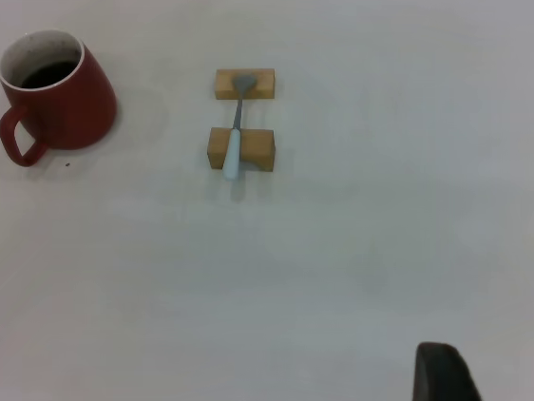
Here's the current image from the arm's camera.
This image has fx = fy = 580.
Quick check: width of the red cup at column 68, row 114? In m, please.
0.088 meters wide.
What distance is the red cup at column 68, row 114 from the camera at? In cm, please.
The red cup at column 68, row 114 sits about 53.5 centimeters away.
